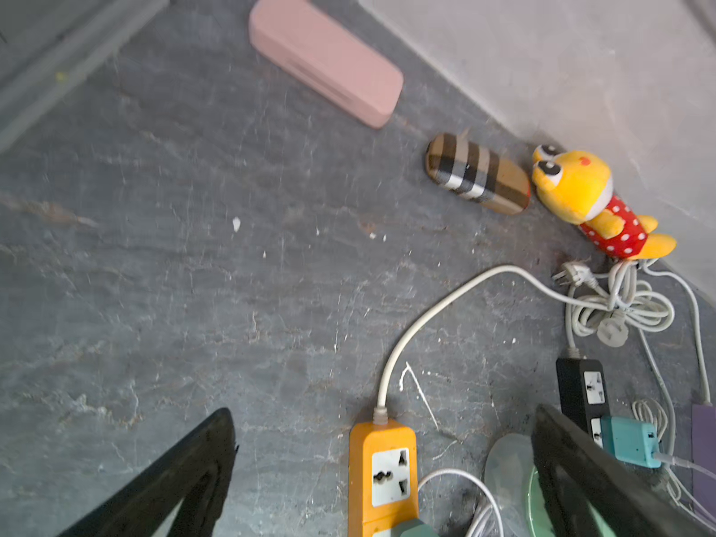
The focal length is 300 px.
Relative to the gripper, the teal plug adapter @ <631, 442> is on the right.
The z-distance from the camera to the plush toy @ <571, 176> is 40 cm.
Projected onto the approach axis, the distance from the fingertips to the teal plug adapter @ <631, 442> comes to 15 cm.
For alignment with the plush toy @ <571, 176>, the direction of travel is right.
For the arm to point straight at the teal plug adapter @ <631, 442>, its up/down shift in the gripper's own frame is 23 cm down.
